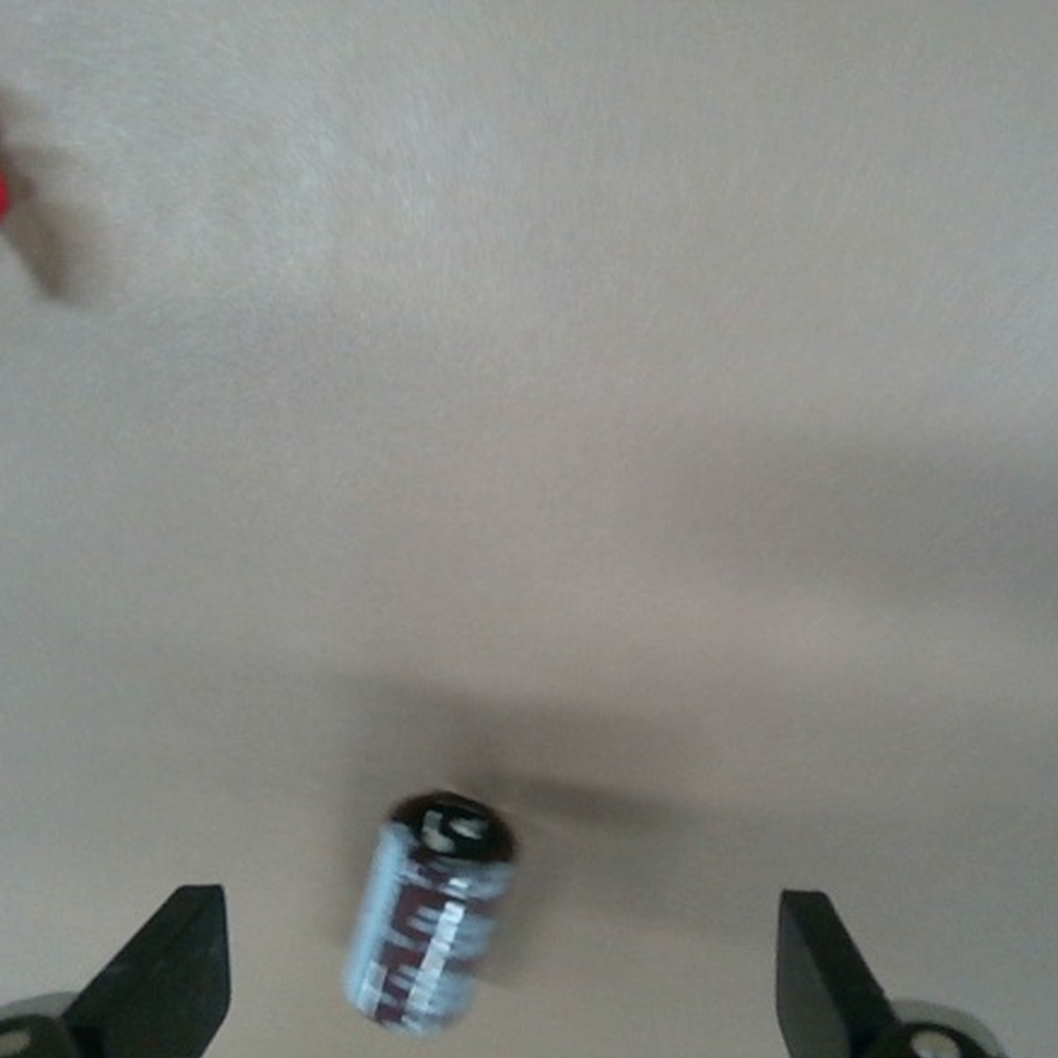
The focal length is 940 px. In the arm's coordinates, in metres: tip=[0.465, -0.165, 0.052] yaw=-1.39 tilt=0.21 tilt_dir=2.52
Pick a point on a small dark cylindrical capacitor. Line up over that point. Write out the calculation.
Small dark cylindrical capacitor: at (431, 917)
Going straight down, the gripper lands at: (554, 790)
Offset right in the image ≈ -0.022 m
Offset up in the image ≈ -0.017 m
Image right, in the arm's axes = (cos(yaw), sin(yaw)) = (cos(-1.39), sin(-1.39)) = (0.180, -0.984)
Image up, in the arm's axes = (-sin(yaw), cos(yaw)) = (0.984, 0.180)
Move = offset right · image right + offset up · image up = -0.022 · (0.180, -0.984) + (-0.017) · (0.984, 0.180) = (-0.021, 0.019) m
Goal = tip + move = (0.465, -0.165) + (-0.021, 0.019) = (0.444, -0.146) m
Distance to move = √((-0.021)² + 0.019²) = 0.028 m
Lined up before moving (within 0.02 m)? 0.028 ≥ 0.02, so no
